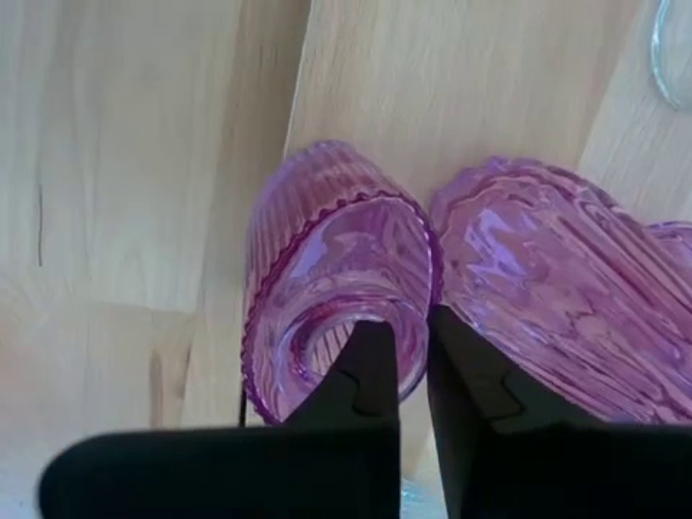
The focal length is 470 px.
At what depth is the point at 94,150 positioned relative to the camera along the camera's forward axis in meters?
0.190

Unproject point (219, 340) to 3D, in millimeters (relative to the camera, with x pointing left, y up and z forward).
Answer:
(61, -40, 229)

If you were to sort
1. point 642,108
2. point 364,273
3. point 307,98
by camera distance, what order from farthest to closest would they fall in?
point 642,108, point 307,98, point 364,273

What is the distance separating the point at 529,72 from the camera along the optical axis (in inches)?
6.34

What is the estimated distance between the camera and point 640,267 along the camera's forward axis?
0.448ft

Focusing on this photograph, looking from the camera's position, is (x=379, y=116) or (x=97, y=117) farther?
(x=97, y=117)

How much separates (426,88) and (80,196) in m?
0.147

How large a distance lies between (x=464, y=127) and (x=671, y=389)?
0.103 meters

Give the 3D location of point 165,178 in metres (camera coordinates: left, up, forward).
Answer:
(0.076, 0.034, 0.198)

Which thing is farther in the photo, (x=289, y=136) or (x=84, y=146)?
(x=84, y=146)

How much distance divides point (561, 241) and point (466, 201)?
0.110 feet

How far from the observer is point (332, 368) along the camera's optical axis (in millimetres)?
76

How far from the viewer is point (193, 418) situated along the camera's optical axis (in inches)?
9.62

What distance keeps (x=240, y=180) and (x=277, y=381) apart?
11.8 centimetres

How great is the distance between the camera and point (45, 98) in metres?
0.181

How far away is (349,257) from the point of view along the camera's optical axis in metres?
0.107

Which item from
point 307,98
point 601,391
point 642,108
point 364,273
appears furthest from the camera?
point 642,108

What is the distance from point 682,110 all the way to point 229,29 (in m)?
0.178

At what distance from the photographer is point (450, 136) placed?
0.165m

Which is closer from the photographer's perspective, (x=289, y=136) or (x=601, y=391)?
(x=601, y=391)

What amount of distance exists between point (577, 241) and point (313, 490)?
0.438 feet

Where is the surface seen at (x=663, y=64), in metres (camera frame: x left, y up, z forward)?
(-0.118, 0.072, 0.168)

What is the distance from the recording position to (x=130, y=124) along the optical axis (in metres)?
0.188
